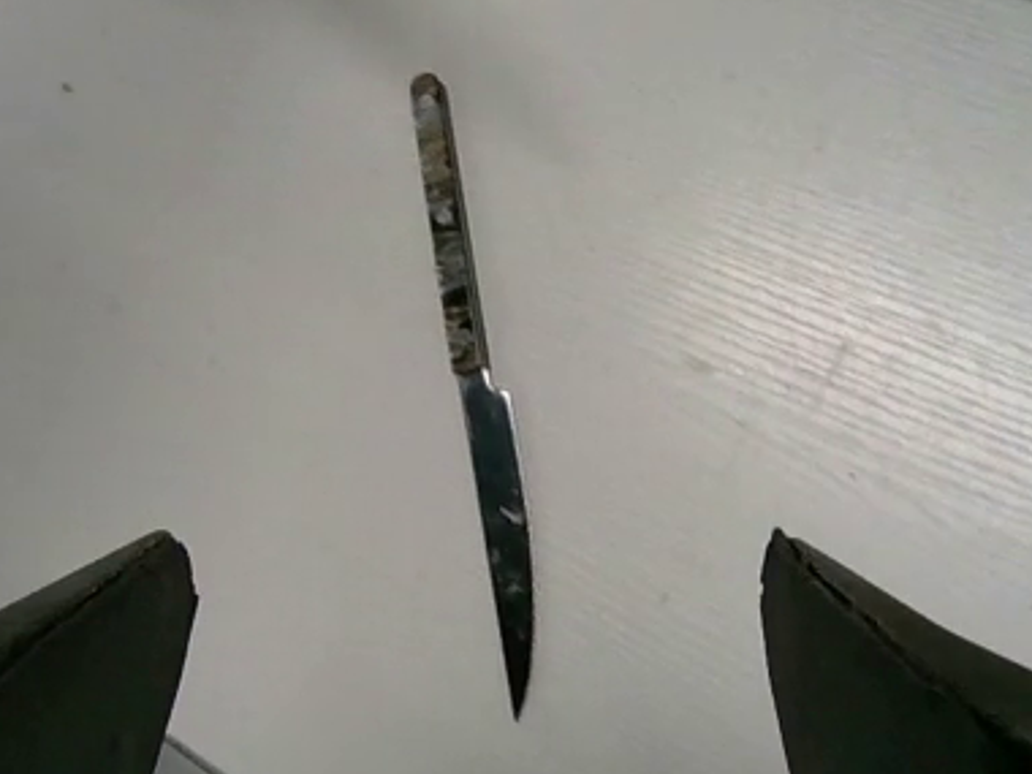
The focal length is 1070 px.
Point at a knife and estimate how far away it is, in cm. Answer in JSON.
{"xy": [484, 403], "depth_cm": 37.7}
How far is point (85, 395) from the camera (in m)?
0.432
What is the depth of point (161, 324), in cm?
42.5
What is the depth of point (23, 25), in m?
0.470
